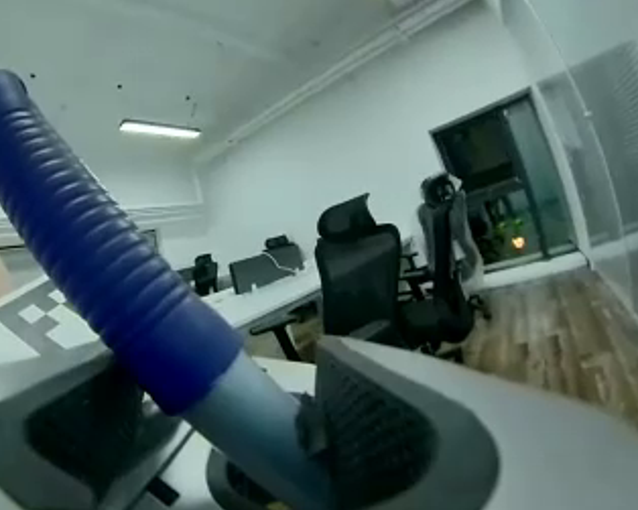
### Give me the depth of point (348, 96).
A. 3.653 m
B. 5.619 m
A. 3.653 m

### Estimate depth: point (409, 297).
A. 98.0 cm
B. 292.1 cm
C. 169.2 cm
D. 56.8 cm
C. 169.2 cm

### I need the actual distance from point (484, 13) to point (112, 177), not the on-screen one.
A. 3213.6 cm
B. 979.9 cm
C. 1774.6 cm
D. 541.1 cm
D. 541.1 cm

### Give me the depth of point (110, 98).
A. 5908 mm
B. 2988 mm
B. 2988 mm

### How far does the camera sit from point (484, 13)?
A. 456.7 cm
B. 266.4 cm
B. 266.4 cm

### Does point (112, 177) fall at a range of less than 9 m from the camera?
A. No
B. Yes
B. Yes

